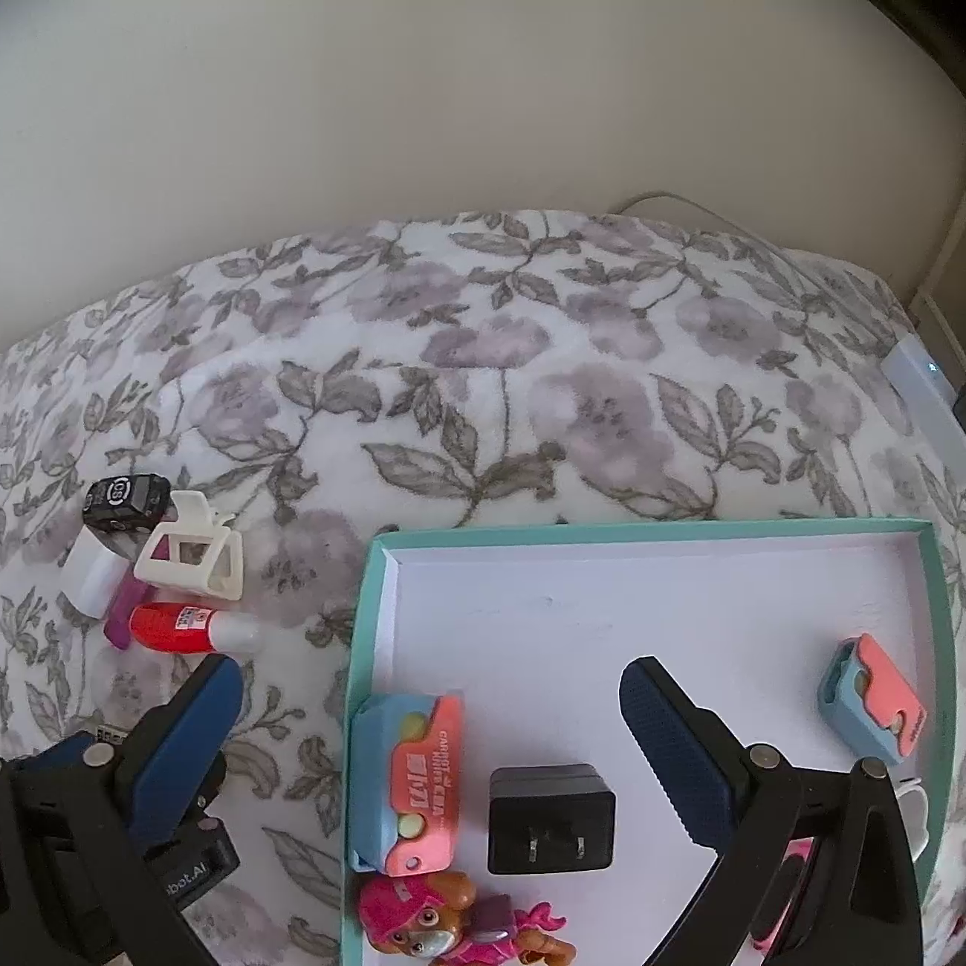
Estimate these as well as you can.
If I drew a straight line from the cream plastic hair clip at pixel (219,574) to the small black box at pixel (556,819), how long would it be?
0.174 meters
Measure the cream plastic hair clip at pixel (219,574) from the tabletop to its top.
0.028 meters
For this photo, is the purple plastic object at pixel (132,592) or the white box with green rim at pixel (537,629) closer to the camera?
the white box with green rim
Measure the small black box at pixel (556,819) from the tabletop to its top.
0.054 meters
